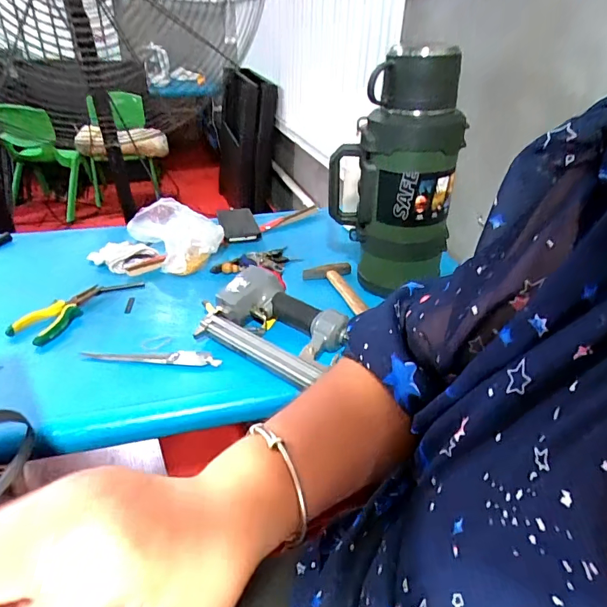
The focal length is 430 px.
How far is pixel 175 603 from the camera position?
0.162 metres

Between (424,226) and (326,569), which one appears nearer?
(326,569)

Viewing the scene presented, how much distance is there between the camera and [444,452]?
0.797 feet

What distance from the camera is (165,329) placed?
66.4 centimetres

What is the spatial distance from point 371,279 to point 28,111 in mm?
2397

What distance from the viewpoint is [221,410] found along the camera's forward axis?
1.762ft

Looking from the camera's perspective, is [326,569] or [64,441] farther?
[64,441]

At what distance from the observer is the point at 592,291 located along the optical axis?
19.2cm

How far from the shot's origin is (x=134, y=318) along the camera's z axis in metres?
0.692

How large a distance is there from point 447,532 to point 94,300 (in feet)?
2.208

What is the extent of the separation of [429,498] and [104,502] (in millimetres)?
171

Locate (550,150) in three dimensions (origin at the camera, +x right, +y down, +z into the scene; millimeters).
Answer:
(126, -78, 218)

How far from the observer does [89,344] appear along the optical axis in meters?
0.623

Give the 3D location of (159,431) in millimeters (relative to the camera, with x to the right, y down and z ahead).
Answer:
(-177, 157, 524)

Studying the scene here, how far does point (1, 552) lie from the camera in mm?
146

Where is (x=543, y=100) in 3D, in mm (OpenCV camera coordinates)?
(410, -346, 729)

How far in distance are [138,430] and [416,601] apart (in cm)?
39.8

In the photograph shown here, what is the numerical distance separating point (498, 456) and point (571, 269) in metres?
0.096

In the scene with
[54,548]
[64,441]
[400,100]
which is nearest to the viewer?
[54,548]

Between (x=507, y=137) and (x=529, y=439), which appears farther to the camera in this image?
(x=507, y=137)

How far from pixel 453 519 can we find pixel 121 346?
1.742ft

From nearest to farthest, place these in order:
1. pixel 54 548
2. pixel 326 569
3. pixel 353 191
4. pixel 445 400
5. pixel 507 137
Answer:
1. pixel 54 548
2. pixel 445 400
3. pixel 326 569
4. pixel 507 137
5. pixel 353 191

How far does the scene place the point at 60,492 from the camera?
0.571 feet
